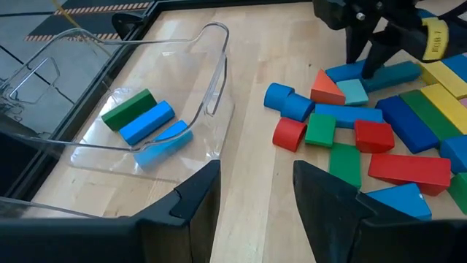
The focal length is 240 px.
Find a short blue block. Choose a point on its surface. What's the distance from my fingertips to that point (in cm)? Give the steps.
Where the fingertips would meet: at (257, 175), depth ≈ 11.0 cm
Short blue block: at (139, 128), depth ≈ 31.2 cm
Forward = object depth - fingertip depth = 31.2 - 11.0 = 20.2 cm
Right of the fingertips ≈ -13.8 cm
Down from the fingertips ≈ -2.6 cm
Distance = √(forward² + right² + down²) = √(20.2² + (-13.8)² + (-2.6)²) = 24.6 cm
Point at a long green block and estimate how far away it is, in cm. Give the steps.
Location: (127, 112)
Edge pixels: (107, 124), (151, 95)
Apparent span = √((151 - 107)² + (124 - 95)²) = 53 px
Real span ≈ 7.2 cm
Distance = focal length × real span / apparent span = 240 × 7.2 / 53 = 32.6 cm
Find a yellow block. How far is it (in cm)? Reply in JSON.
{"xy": [445, 101], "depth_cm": 26.2}
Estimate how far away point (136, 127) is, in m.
0.313
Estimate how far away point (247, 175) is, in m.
0.267
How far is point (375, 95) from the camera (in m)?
0.302
